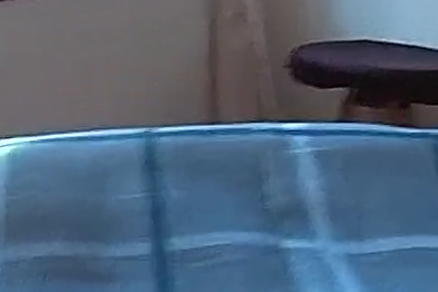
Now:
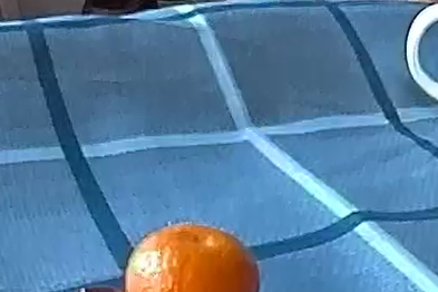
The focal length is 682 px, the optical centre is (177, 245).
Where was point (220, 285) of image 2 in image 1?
out of view
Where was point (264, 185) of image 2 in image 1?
out of view
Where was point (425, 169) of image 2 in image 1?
out of view
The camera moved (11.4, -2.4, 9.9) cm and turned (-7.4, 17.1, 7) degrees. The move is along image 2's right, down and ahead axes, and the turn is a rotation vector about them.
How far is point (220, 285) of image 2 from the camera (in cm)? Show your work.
In image 1: out of view, so can't triangulate
Depth ≈ 22.5 cm
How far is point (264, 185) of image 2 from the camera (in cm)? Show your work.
In image 1: out of view, so can't triangulate
Depth ≈ 33.4 cm
